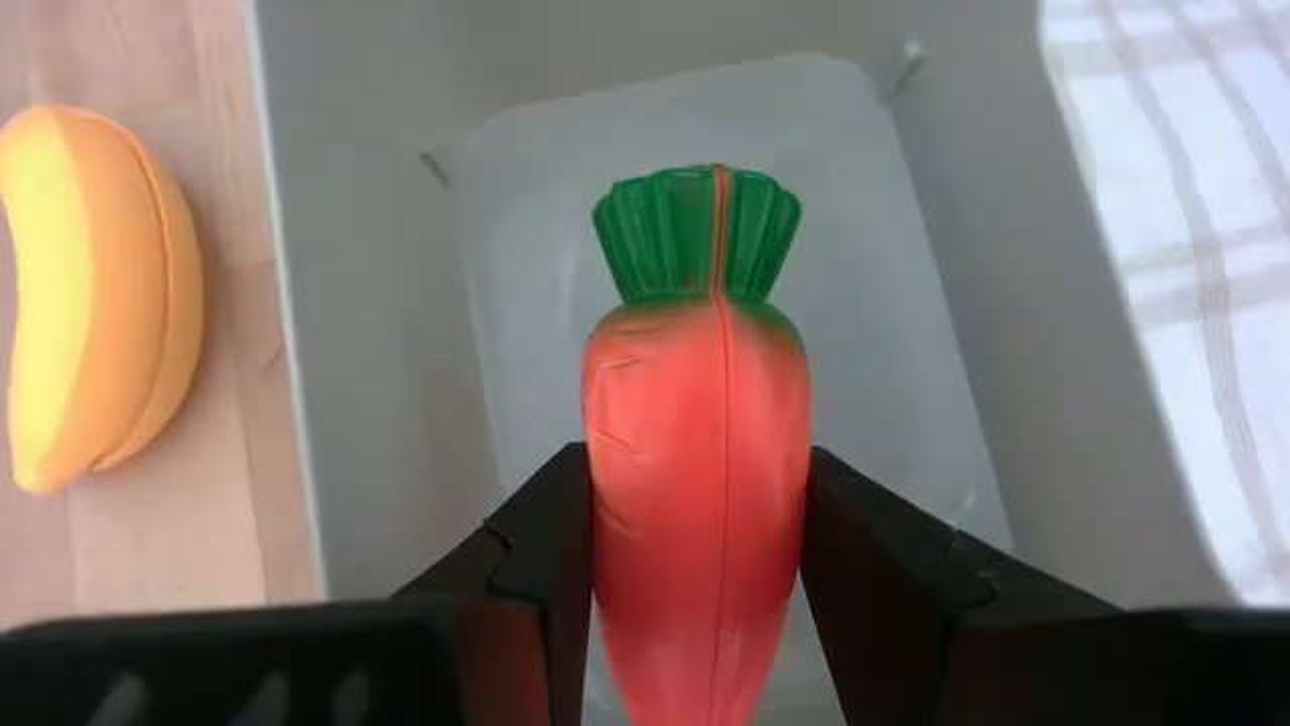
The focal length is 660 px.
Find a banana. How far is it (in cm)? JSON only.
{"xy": [91, 293], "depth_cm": 14.4}
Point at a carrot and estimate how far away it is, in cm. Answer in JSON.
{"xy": [694, 503], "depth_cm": 8.5}
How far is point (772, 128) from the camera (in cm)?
17.4
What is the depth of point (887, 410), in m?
0.164
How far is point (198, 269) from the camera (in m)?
0.165
